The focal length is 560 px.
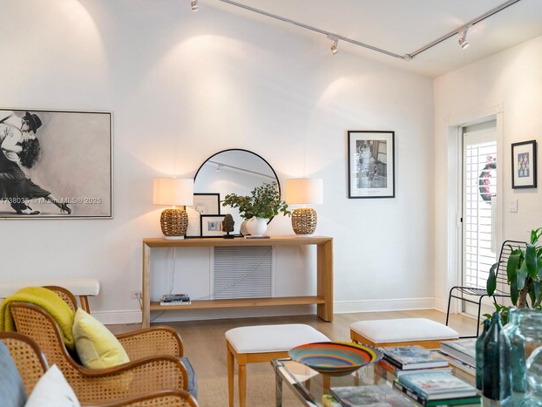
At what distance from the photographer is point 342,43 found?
18.9ft

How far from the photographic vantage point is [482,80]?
5231 mm

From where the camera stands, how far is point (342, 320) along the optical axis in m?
5.54

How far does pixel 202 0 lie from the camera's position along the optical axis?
18.1ft

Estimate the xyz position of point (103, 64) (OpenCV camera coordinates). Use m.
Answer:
(-1.61, -1.34, 5.37)

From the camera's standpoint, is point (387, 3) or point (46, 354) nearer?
point (46, 354)

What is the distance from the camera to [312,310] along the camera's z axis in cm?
585

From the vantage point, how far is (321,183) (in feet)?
18.1

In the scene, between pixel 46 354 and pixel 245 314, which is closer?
pixel 46 354

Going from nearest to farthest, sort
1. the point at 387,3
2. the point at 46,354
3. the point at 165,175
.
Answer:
the point at 46,354
the point at 387,3
the point at 165,175

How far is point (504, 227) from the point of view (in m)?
4.87

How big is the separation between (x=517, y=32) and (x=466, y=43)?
389 mm

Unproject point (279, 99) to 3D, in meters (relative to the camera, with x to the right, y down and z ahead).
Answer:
(0.09, -1.07, 5.75)

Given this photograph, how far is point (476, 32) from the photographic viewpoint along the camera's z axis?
4.67 metres

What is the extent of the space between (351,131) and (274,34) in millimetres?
1277

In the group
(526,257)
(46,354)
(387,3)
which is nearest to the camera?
(46,354)

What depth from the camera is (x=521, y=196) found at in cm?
467

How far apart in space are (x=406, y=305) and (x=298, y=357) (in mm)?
3891

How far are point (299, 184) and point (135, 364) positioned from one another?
3401 millimetres

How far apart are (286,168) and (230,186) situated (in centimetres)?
62

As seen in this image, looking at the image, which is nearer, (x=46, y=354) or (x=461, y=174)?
(x=46, y=354)

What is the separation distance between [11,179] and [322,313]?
3.21 meters

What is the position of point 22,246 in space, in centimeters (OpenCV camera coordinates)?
(-231, 40, 521)
